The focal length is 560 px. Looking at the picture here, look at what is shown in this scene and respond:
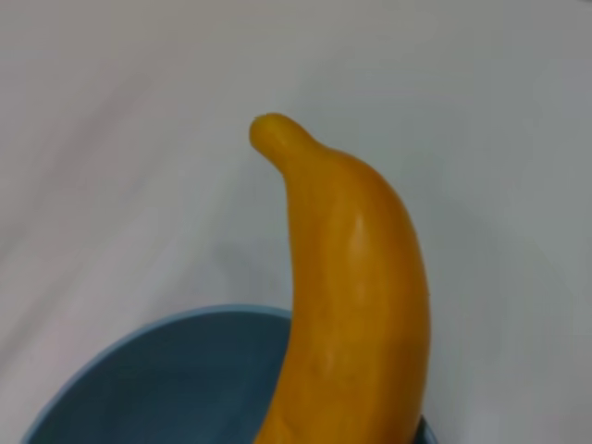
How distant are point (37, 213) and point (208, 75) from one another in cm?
15.9

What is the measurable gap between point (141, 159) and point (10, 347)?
0.15 meters

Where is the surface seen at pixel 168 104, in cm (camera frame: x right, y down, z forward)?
(-10.0, -8.9, 42.3)

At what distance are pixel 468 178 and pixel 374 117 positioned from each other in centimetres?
7.9

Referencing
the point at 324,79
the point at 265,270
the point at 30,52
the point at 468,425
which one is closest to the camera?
the point at 468,425

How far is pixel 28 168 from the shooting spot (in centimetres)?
41.9

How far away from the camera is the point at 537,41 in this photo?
37.4 cm

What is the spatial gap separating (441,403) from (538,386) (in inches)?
1.70

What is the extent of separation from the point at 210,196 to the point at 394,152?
121 mm

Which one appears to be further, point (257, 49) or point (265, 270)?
point (257, 49)

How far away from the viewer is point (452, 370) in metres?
0.26

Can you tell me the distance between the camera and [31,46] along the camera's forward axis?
51.3 centimetres

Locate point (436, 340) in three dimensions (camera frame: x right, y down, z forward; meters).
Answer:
(0.065, 0.057, 0.275)

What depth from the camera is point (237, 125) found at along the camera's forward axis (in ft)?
1.29

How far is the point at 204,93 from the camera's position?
42.1 centimetres

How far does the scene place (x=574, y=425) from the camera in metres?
0.24

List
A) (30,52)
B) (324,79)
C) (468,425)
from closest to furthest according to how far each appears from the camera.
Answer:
(468,425)
(324,79)
(30,52)

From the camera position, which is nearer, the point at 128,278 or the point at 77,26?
the point at 128,278

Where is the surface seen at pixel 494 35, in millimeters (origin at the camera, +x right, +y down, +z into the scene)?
(131, -128, 386)

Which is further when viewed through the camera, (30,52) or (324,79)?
(30,52)

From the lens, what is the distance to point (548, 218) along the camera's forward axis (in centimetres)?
29.8

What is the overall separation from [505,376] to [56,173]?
32.7cm

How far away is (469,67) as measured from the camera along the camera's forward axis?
1.225ft
